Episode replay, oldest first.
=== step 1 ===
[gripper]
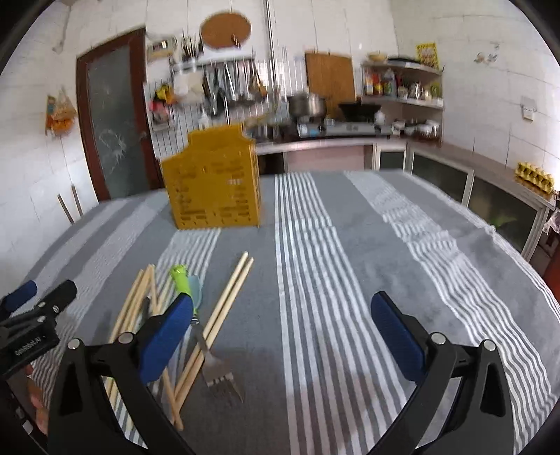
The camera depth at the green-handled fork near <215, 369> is 145 millimeters.
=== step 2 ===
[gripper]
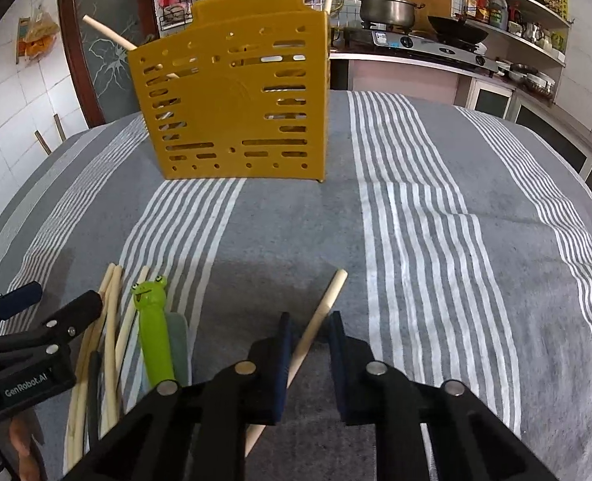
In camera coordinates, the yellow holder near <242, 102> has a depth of 161 millimeters.
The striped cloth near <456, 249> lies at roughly 143 millimeters from the camera.
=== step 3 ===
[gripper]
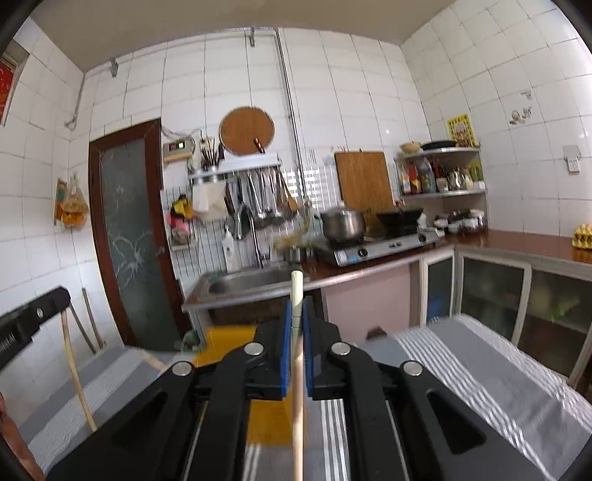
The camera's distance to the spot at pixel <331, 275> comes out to 1039 millimeters.
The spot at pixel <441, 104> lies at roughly 1513 millimeters from the camera.
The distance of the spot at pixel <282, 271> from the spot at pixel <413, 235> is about 773 millimeters.
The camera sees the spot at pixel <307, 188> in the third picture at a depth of 1526 millimeters.
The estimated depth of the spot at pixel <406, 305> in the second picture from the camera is 124 millimeters.
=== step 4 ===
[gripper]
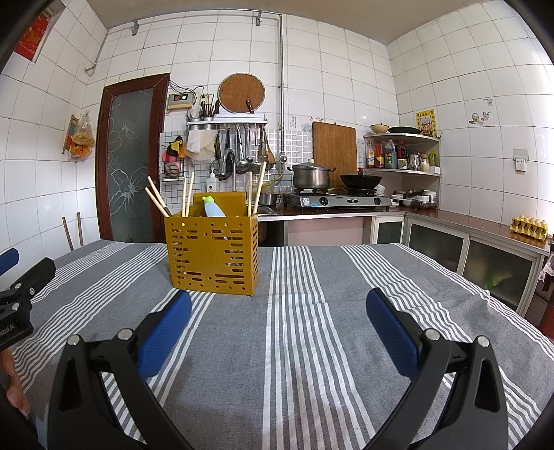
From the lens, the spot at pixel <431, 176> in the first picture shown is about 1134 millimeters away.
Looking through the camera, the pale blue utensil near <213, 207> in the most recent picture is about 357 millimeters away.
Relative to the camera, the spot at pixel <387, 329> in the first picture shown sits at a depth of 86 millimeters.
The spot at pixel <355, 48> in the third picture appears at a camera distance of 1554 millimeters.
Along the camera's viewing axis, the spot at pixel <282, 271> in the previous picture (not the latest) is 1257 millimeters out.
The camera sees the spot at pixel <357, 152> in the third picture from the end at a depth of 225 millimeters.
